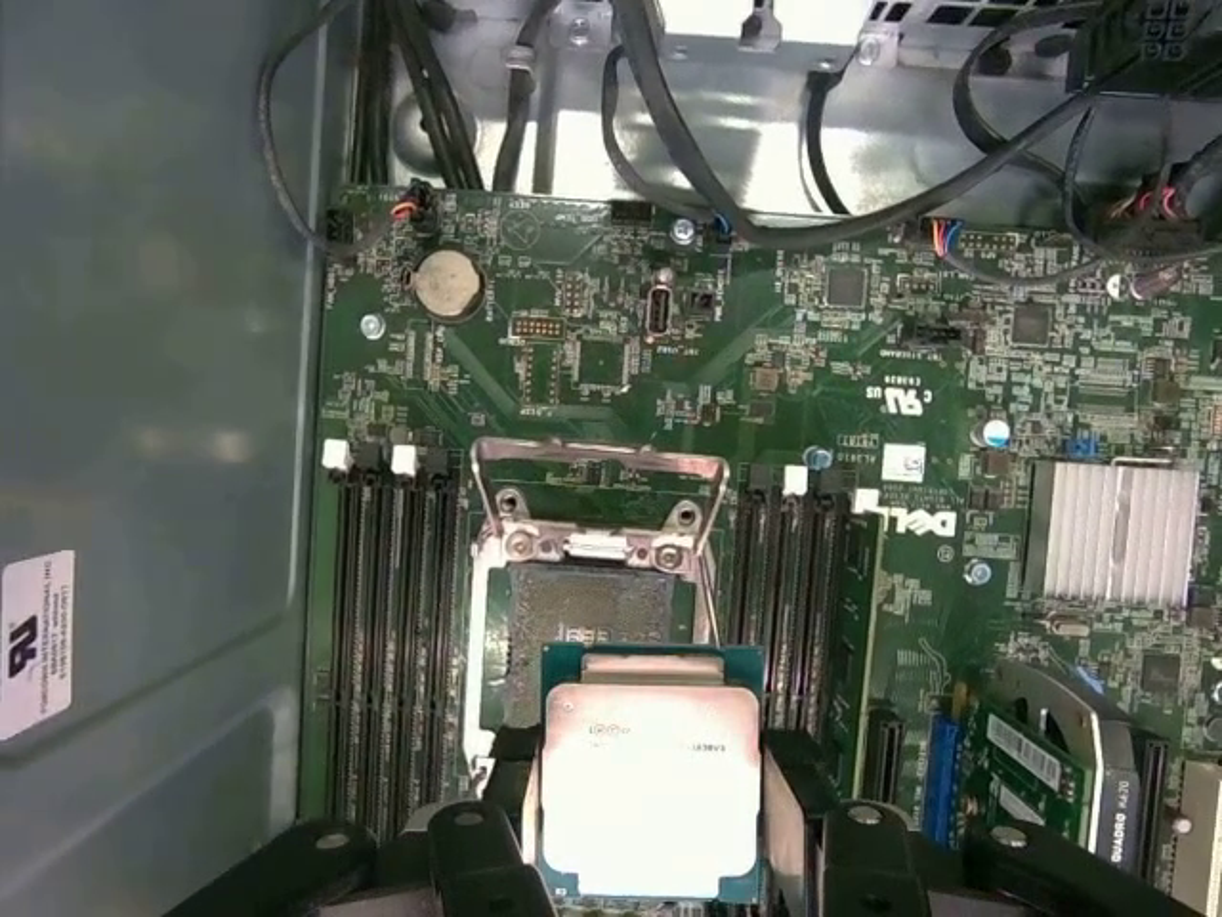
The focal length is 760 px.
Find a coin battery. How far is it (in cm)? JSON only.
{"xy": [447, 281], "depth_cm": 23.4}
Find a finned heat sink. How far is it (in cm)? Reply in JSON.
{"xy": [1117, 526], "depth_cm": 23.1}
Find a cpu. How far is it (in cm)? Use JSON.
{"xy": [652, 784], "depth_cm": 14.2}
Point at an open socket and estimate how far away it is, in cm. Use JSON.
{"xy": [583, 623], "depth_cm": 24.0}
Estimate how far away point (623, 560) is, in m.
0.238
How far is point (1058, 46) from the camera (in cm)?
24.3
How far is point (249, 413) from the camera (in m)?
0.206
